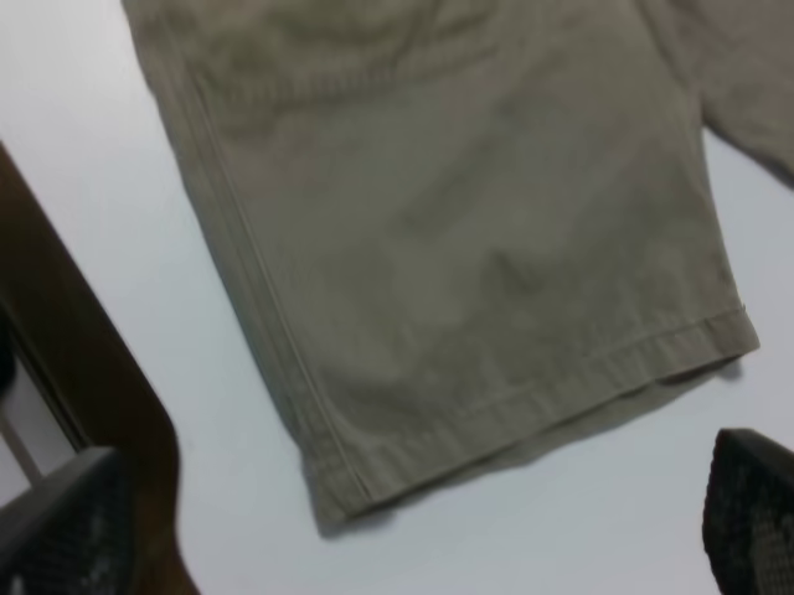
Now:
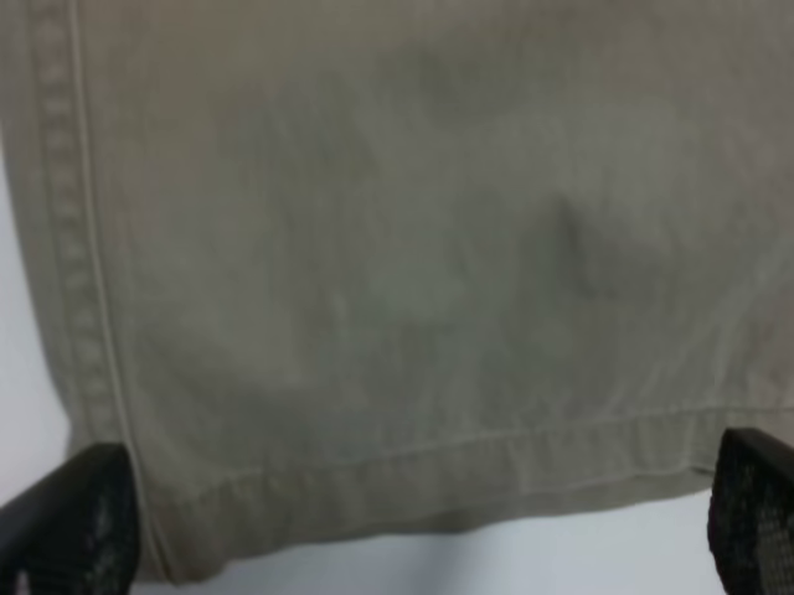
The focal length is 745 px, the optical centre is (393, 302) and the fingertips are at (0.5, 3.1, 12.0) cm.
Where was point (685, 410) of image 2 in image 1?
[627, 344]
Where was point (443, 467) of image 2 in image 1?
[498, 415]
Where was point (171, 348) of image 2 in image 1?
[335, 373]
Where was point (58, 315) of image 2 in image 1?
[282, 376]
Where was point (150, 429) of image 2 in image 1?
[338, 417]
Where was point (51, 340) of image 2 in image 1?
[282, 392]
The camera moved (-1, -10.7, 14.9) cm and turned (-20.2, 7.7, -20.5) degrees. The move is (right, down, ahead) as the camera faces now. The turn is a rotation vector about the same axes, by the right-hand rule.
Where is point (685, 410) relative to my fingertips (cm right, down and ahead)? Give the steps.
In image 1: (627, 344)
Lens distortion: small
Without the rotation = (627, 344) rotated by (20.2, -7.7, 20.5) degrees = (544, 146)
Disparity in y = 146 − 410 = -264 px
Pixels from centre = 146 − 302 = -156 px
Depth = (focal length × move down − pixels from centre × move ahead) ÷ disparity = (745 × (-10.7) − (-156) × 14.9) ÷ (-264) = (-7971.5 − (-2324.4)) ÷ (-264) = -5647.1 ÷ (-264) = 21.4 cm
Right of the camera = (x − centre x) × depth ÷ focal length = (685 − 393) × 21.4 ÷ 745 = 8.4 cm
Down from the camera = (y − centre y) × depth ÷ focal length = (410 − 302) × 21.4 ÷ 745 = 3.1 cm
From the fingertips = (right, down, depth) − fingertips = (8.4, 3.1, 21.4) − (0.5, 3.1, 12.0) = (7.9, 0.0, 9.4) cm
Between the fingers? no
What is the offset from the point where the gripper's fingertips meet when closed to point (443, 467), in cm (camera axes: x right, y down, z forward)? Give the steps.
In image 1: (498, 415)
Lens distortion: small
Without the rotation = (498, 415) rotated by (20.2, -7.7, 20.5) degrees = (399, 167)
Disparity in y = 167 − 467 = -300 px
Pixels from centre = 167 − 302 = -135 px
Depth = (focal length × move down − pixels from centre × move ahead) ÷ disparity = (745 × (-10.7) − (-135) × 14.9) ÷ (-300) = (-7971.5 − (-2011.5)) ÷ (-300) = -5960 ÷ (-300) = 19.9 cm
Right of the camera = (x − centre x) × depth ÷ focal length = (443 − 393) × 19.9 ÷ 745 = 1.3 cm
Down from the camera = (y − centre y) × depth ÷ focal length = (467 − 302) × 19.9 ÷ 745 = 4.4 cm
From the fingertips = (right, down, depth) − fingertips = (1.3, 4.4, 19.9) − (0.5, 3.1, 12.0) = (0.8, 1.3, 7.9) cm
Between the fingers? no
